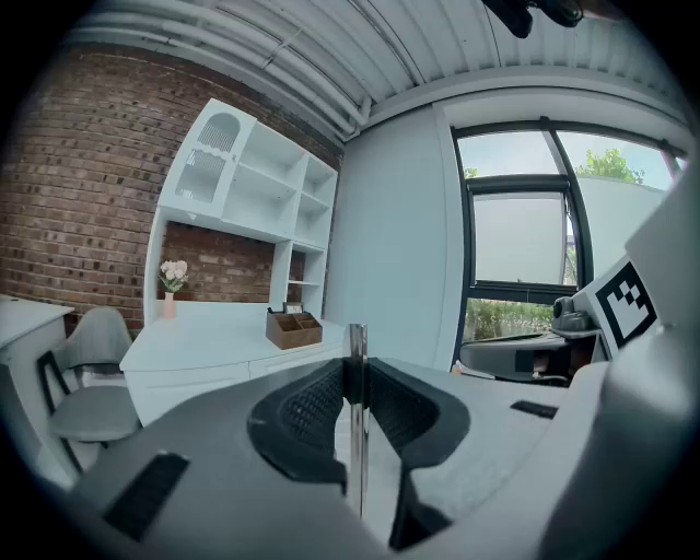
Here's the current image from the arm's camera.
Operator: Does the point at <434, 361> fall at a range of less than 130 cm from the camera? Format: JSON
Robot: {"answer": true}
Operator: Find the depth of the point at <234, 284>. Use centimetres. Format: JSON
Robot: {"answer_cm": 96.9}
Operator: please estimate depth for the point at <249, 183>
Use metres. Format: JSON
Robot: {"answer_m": 0.847}
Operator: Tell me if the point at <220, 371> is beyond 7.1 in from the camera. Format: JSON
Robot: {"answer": true}
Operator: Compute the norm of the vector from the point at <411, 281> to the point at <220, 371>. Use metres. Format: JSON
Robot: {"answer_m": 1.096}
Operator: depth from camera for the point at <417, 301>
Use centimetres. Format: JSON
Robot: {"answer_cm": 104.7}
